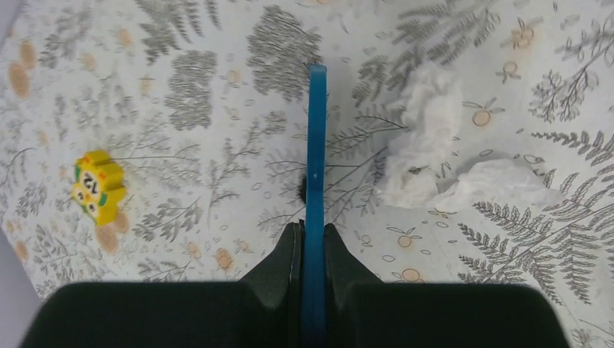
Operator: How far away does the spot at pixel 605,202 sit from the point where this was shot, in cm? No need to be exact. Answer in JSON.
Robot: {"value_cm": 16}
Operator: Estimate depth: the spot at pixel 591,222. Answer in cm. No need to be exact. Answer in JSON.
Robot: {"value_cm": 17}
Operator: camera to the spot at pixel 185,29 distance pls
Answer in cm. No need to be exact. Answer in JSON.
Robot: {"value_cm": 27}
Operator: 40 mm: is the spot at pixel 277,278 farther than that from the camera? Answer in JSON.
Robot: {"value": true}
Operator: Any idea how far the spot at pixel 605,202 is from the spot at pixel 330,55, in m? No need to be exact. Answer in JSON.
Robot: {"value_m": 0.17}
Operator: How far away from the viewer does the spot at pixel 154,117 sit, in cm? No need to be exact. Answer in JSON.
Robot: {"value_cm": 31}
